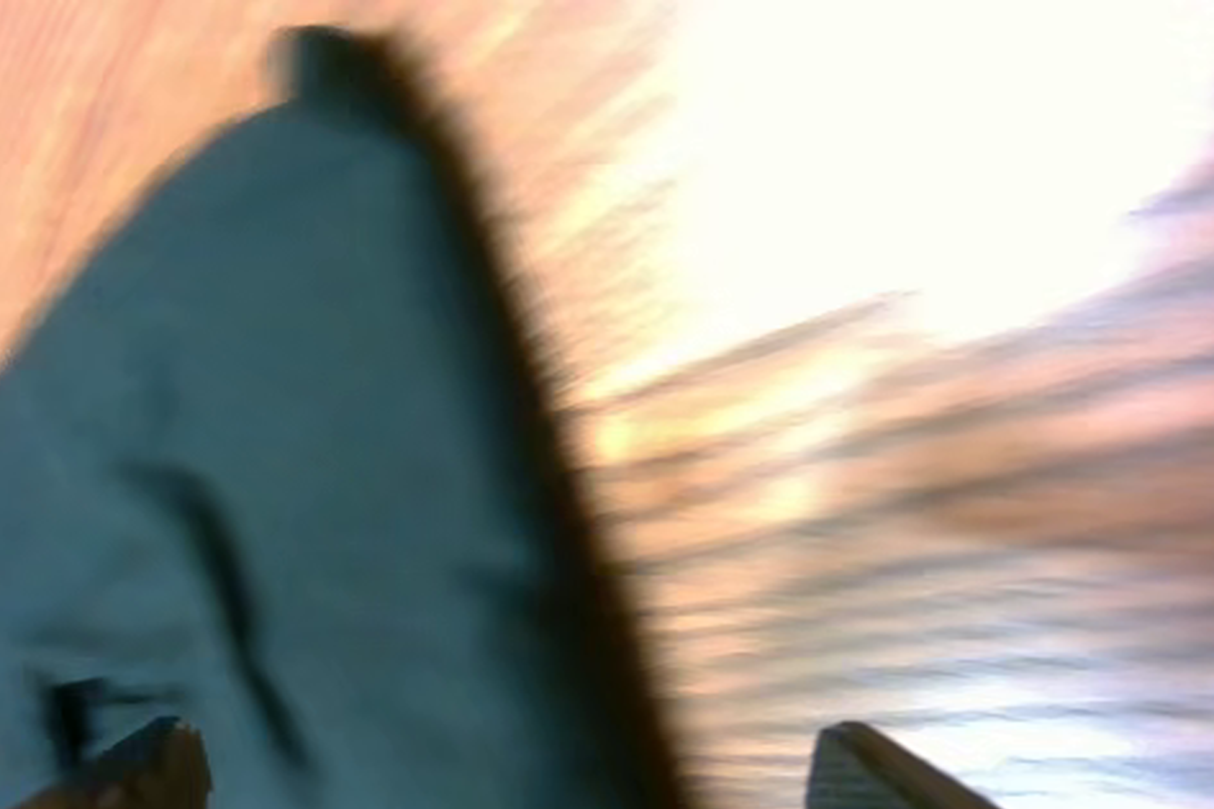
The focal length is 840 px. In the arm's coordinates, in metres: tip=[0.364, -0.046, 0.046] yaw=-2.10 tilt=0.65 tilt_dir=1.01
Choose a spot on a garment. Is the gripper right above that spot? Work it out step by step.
Garment: pixel (219, 530)
Spot straight below the gripper: (712, 566)
Gap right in the picture ≈ -0.131 m
Gap up in the picture ≈ -0.032 m, after correcting for the viewing angle (in raw pixels, the point is above the landing spot)
Picture right, in the arm's axes = (cos(yaw), sin(yaw)) = (cos(-2.10), sin(-2.10)) = (-0.505, -0.863)
Picture up, in the arm's axes = (-sin(yaw), cos(yaw)) = (0.863, -0.505)
Move = gap right × picture right + gap up × picture up = -0.131 × (-0.505, -0.863) + (-0.032) × (0.863, -0.505) = (0.039, 0.129) m
New position = tip + move = (0.364, -0.046) + (0.039, 0.129) = (0.403, 0.083) m
Length of the move = √(0.039² + 0.129²) = 0.135 m
Lined up (within 0.02 m)? 0.135 ≥ 0.02, so no
